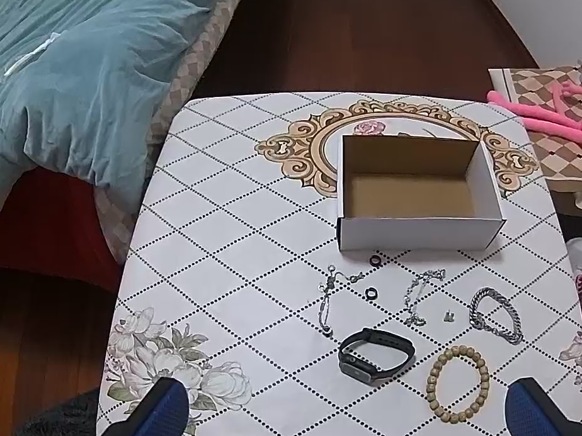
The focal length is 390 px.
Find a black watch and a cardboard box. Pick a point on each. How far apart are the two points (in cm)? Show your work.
Black watch: at (360, 369), depth ≈ 38.1 cm
Cardboard box: at (405, 190), depth ≈ 48.4 cm
Offset in the image plane ≈ 21.0 cm
Depth offset = 48.4 - 38.1 = 10.3 cm
Straight-line distance = √(offset in the image plane² + depth offset²) = √(21.0² + 10.3²) = 23.4 cm
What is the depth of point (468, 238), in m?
0.423
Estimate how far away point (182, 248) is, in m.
0.442
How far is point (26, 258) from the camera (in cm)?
61.5
